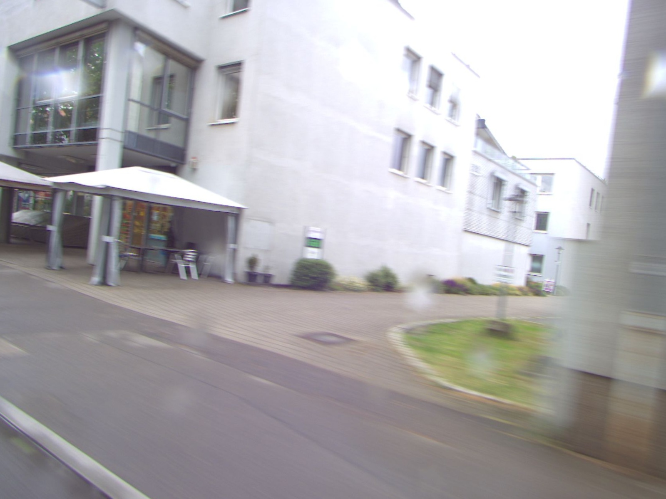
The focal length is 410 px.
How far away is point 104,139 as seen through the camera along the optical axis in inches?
458

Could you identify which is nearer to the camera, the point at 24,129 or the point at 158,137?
the point at 158,137

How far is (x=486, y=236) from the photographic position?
23.8 m

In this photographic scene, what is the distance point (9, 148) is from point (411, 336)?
51.2ft

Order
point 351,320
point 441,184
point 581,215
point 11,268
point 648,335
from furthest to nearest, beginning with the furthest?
point 581,215 → point 441,184 → point 11,268 → point 351,320 → point 648,335

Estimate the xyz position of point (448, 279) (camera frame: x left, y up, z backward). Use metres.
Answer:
(-5.41, -1.34, -18.99)

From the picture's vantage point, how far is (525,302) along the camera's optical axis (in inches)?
809

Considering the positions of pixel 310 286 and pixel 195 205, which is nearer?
pixel 195 205

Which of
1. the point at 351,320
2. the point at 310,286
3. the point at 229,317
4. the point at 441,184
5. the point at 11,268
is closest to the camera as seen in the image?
the point at 229,317

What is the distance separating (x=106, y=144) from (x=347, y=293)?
808 centimetres

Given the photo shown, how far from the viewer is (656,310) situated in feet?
9.67

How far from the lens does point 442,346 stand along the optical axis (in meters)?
7.13

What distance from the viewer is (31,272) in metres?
9.53

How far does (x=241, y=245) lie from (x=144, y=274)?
268cm

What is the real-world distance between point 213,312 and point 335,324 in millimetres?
2322

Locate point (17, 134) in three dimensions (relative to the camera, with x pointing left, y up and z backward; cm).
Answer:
(1080, 379, -1457)

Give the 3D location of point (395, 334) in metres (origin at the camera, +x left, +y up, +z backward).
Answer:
(-1.13, -1.47, -7.32)

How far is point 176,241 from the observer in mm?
13279

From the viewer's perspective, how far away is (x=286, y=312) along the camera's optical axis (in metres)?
8.65

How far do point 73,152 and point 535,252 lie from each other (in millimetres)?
33570

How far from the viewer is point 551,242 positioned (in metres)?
34.2

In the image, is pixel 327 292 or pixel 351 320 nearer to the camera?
pixel 351 320

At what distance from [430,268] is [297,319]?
12759 mm
